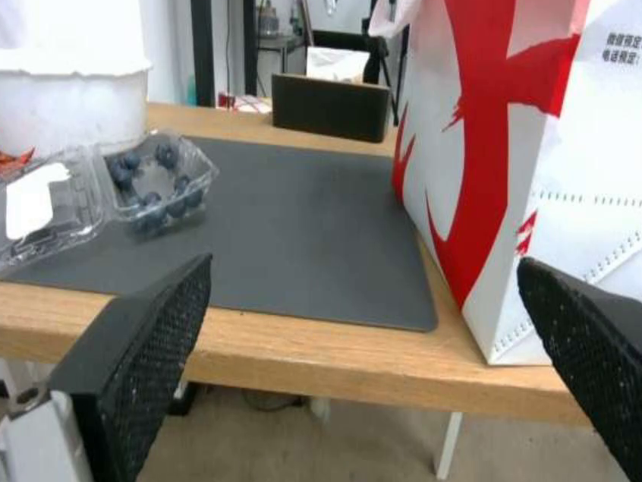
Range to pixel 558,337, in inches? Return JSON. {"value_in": 3.8}
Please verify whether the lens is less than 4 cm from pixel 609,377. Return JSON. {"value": false}
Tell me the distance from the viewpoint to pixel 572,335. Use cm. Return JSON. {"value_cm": 9.1}
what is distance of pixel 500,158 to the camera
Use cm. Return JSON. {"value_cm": 21.8}
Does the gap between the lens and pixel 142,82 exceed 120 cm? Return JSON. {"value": false}
